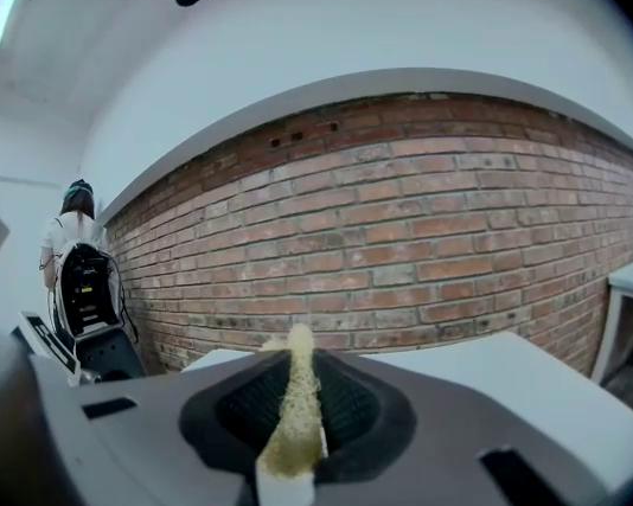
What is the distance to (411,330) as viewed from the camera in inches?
17.51

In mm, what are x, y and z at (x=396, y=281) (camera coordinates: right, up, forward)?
(214, -74, 456)

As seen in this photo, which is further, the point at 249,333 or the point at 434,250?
the point at 249,333

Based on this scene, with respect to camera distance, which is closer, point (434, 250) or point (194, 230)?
point (434, 250)

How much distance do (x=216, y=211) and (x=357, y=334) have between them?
61.7 cm

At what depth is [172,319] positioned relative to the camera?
644 millimetres

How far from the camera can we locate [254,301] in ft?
1.79

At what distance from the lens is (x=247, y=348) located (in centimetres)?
55.3

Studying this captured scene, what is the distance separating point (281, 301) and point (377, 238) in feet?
1.09

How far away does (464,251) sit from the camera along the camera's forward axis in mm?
416

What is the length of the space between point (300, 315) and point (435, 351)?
363mm

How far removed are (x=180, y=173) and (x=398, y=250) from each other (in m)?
0.89

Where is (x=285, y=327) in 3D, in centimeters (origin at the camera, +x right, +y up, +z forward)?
(-9.6, -23.2, 52.3)

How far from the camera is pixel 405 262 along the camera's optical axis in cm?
45.1

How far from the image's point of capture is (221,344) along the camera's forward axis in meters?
0.58

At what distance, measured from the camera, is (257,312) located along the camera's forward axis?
54.2 cm

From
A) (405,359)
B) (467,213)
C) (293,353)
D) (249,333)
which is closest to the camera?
(293,353)
